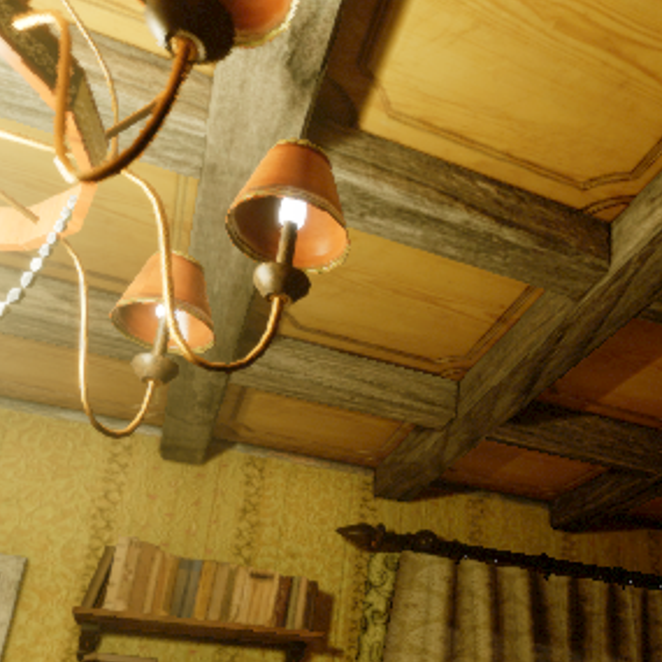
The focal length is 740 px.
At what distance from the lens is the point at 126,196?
184cm

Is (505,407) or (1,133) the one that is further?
(505,407)

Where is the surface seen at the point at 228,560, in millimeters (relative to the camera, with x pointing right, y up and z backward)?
(-375, -872, -2797)

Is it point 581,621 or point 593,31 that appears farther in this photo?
point 581,621

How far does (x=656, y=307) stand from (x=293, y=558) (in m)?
1.76

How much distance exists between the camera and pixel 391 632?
2.58 metres

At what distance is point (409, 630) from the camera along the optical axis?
261 cm

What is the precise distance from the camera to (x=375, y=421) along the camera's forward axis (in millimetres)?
2705

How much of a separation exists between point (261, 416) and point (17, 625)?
1.05 meters

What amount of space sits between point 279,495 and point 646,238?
6.24 feet

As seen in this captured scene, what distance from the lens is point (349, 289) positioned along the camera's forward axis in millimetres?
2014

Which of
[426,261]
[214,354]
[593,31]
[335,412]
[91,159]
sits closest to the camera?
[91,159]

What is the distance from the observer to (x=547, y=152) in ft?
4.95

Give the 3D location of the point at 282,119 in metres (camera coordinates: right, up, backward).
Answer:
(-0.07, 0.34, -1.39)

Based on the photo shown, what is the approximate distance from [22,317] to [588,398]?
1637 millimetres

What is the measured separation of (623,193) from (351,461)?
1.80 meters

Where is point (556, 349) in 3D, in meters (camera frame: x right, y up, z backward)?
(0.58, -0.05, -1.88)

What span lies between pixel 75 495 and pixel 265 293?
210 centimetres

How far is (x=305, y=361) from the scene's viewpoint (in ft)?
7.42

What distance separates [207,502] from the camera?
9.48 ft

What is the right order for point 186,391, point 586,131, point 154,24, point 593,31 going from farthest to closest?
point 186,391 → point 586,131 → point 593,31 → point 154,24

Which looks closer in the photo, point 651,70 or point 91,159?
point 91,159

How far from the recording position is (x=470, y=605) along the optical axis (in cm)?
270
